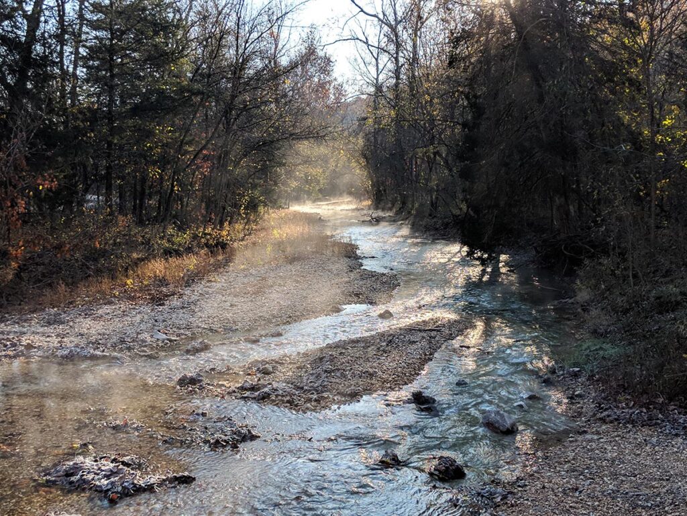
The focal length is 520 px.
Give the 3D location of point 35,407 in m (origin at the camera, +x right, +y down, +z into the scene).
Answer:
(-3.75, 1.82, 6.28)

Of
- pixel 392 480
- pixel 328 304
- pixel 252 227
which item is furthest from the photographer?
pixel 252 227

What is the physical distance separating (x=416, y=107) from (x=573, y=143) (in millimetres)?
10723

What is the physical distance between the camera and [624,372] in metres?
7.16

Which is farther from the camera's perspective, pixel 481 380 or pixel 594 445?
pixel 481 380

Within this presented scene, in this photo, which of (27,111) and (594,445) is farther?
(27,111)

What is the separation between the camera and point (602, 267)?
441 inches

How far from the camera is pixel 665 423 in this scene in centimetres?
587

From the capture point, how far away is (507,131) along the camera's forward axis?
13758 mm

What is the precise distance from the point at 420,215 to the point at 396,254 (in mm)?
10558

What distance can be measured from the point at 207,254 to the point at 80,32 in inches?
295

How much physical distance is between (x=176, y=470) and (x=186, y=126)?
1490 cm

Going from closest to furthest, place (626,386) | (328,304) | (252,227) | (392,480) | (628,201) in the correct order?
(392,480), (626,386), (628,201), (328,304), (252,227)

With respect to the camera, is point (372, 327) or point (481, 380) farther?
point (372, 327)

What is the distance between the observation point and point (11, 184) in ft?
38.7

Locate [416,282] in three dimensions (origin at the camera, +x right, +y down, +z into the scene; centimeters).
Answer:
(224, 76, 1572)

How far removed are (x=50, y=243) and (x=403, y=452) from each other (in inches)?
422

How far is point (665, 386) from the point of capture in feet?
21.1

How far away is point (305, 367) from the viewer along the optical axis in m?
8.12

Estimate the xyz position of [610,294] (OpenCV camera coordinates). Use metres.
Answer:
(5.39, 0.73, 10.41)

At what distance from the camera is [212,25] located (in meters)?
17.9

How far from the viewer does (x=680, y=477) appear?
4555mm

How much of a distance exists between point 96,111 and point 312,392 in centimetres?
1189
